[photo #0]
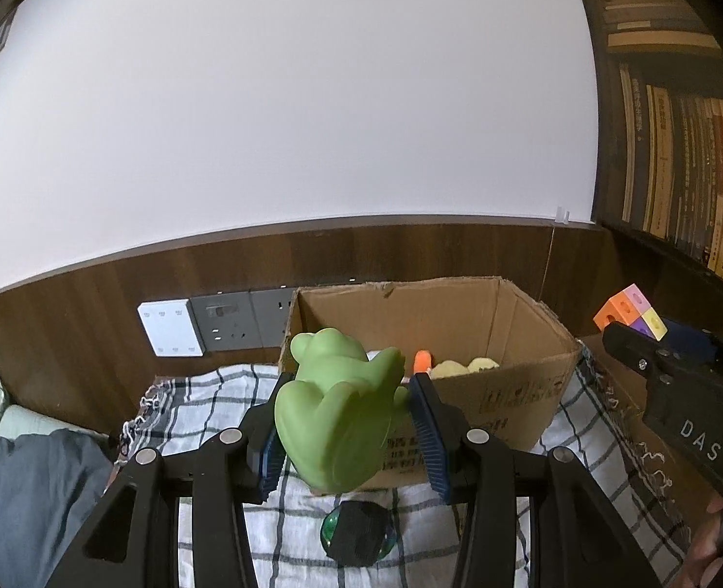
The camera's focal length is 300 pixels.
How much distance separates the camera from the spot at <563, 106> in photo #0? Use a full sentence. The spot at <563, 106> in photo #0 lies at roughly 0.308 metres from the camera.
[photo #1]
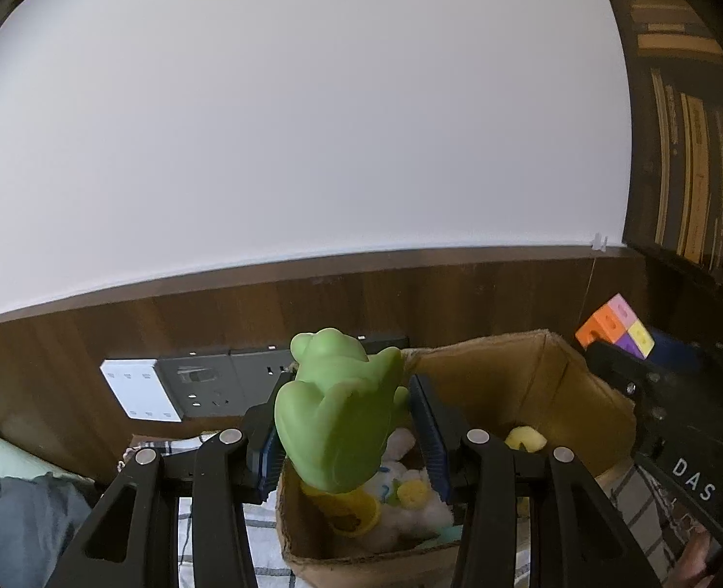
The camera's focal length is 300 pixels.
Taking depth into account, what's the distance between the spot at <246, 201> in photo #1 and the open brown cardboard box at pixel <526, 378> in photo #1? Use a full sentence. The straight-line distance between the spot at <246, 201> in photo #1 and the open brown cardboard box at pixel <526, 378> in photo #1 is 0.313 metres.
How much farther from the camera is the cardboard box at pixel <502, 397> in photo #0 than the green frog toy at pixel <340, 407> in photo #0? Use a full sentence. From the camera, the cardboard box at pixel <502, 397> in photo #0 is more distant than the green frog toy at pixel <340, 407> in photo #0 by 0.117 metres.
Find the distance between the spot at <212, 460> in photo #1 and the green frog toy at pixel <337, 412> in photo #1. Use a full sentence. A straight line from the spot at <212, 460> in photo #1 to the green frog toy at pixel <337, 412> in photo #1 would be 0.036 metres long.
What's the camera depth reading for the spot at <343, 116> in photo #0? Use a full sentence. Seen from the camera, the spot at <343, 116> in photo #0 lies at a depth of 0.307 metres.
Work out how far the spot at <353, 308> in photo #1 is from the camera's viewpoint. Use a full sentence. The spot at <353, 308> in photo #1 sits 0.260 metres from the camera.
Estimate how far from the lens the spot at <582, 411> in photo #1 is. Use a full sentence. The camera is separated from the spot at <582, 411> in photo #1 by 0.184 metres.
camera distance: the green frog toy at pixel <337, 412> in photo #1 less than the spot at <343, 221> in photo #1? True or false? true
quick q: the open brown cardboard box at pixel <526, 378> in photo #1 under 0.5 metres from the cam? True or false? true
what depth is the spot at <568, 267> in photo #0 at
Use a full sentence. The estimated depth of the spot at <568, 267> in photo #0 from the camera is 0.382 metres.
